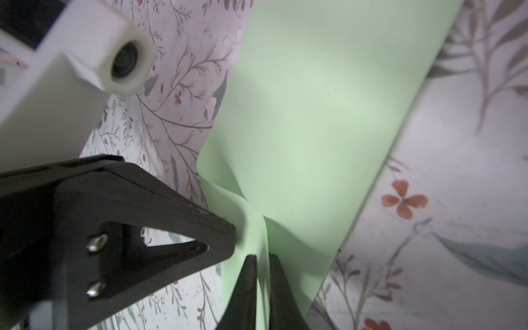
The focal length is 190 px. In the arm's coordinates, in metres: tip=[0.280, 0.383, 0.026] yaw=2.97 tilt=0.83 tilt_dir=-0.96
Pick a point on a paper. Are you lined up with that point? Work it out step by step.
Paper: at (334, 63)
Where the gripper would land if lowered vertically: (263, 264)
Gap right in the picture ≈ 0.040 m
Gap up in the picture ≈ 0.087 m
Picture right, in the arm's axes = (cos(yaw), sin(yaw)) = (cos(2.97), sin(2.97)) = (-0.985, 0.171)
Picture up, in the arm's axes = (-sin(yaw), cos(yaw)) = (-0.171, -0.985)
Move = gap right * picture right + gap up * picture up = 0.040 * (-0.985, 0.171) + 0.087 * (-0.171, -0.985) = (-0.054, -0.079) m
Target = tip + move = (0.280, 0.383) + (-0.054, -0.079) = (0.226, 0.304) m
Length of the move = sqrt((-0.054)^2 + (-0.079)^2) = 0.096 m
Lined up (within 0.02 m)? 0.096 >= 0.02, so no
